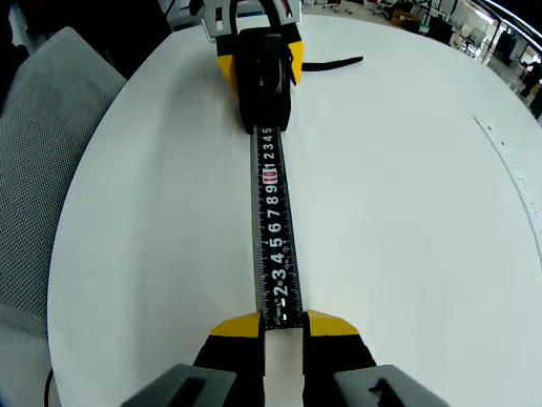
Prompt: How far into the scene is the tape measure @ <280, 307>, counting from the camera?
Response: 0.111 metres

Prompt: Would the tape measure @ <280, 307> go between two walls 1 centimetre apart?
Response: No

